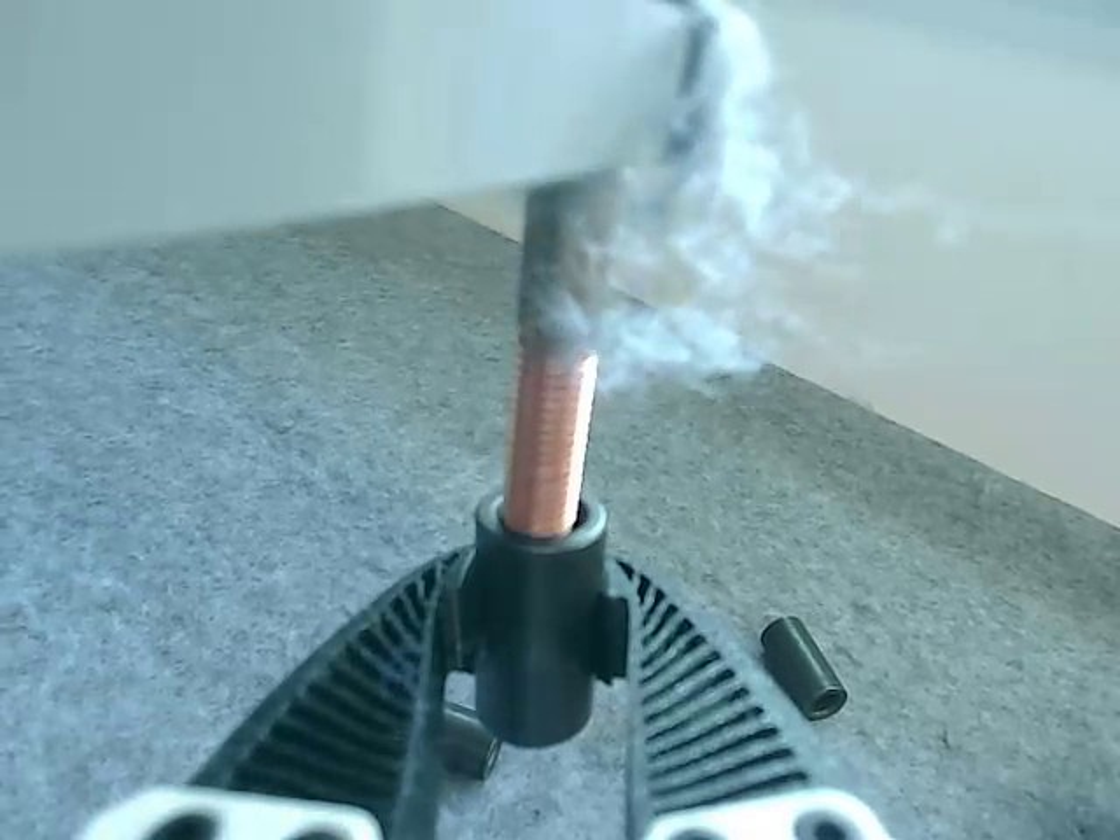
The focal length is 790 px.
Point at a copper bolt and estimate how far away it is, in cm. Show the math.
Position in the image: (553, 398)
Edge pixels: (538, 537), (559, 354)
Size in pixels = √((559 - 538)² + (537 - 354)²) = 184 px
Actual size ≈ 2.5 cm
Depth = focal length · actual size / size in pixels = 790 · 2.5 / 184 = 10.7 cm
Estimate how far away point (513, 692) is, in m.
0.113
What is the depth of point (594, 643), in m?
0.113
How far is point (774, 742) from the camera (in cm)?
8.5
